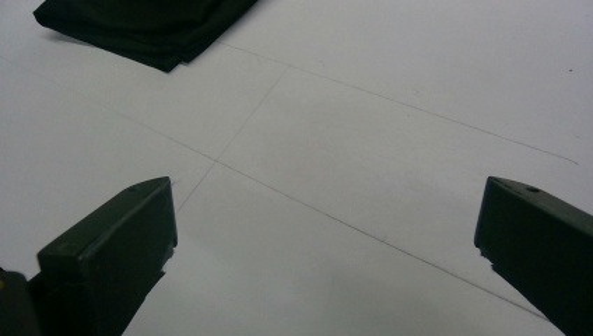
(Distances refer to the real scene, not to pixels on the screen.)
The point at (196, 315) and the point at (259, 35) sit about twenty centimetres from each other.
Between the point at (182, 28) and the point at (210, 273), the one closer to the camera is the point at (210, 273).
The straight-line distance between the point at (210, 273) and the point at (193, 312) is two centimetres.
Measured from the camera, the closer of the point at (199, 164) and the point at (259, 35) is the point at (199, 164).
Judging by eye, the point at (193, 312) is fifteen centimetres from the camera.
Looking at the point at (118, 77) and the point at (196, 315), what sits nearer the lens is the point at (196, 315).
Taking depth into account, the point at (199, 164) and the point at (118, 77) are eleven centimetres apart.
